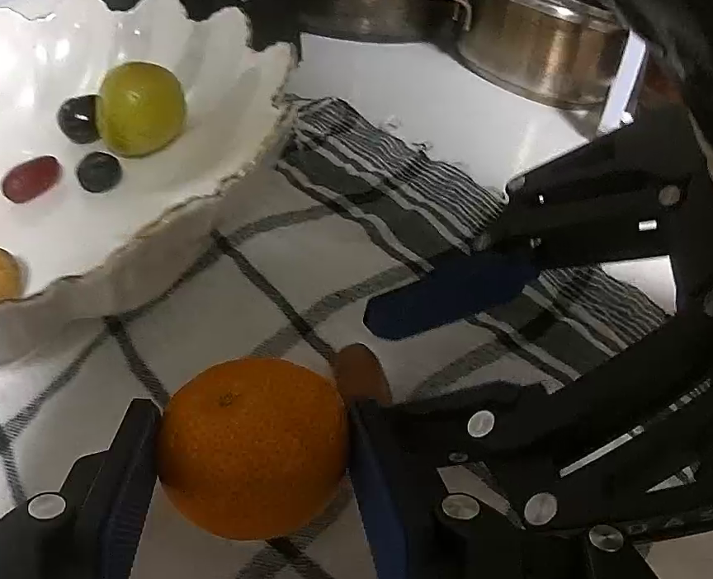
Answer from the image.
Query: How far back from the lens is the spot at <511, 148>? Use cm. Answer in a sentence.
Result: It's 31.9 centimeters away.
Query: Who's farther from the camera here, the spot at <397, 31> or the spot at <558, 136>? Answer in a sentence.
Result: The farther one is the spot at <397, 31>.
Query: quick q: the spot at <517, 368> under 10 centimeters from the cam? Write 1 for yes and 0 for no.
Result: 0
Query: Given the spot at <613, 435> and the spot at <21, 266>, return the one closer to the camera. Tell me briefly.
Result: Looks like the spot at <613, 435>.
